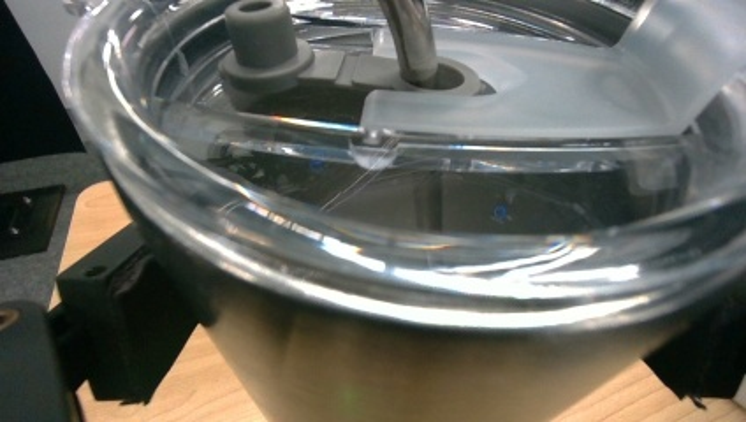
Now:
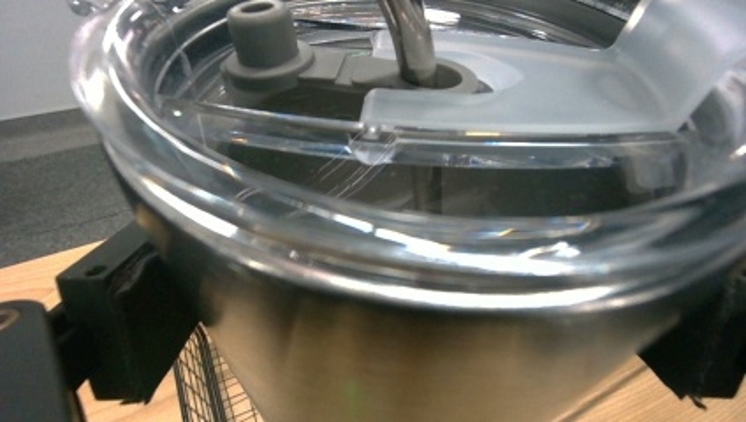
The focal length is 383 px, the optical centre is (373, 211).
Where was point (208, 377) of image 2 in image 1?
hidden
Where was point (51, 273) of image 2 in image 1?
hidden
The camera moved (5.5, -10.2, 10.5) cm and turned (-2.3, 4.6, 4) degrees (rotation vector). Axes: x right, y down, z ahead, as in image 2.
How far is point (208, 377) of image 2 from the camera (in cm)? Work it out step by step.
In image 1: hidden, so can't triangulate
Depth ≈ 26.7 cm
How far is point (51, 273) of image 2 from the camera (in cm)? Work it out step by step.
In image 1: hidden, so can't triangulate
Depth ≈ 32.2 cm
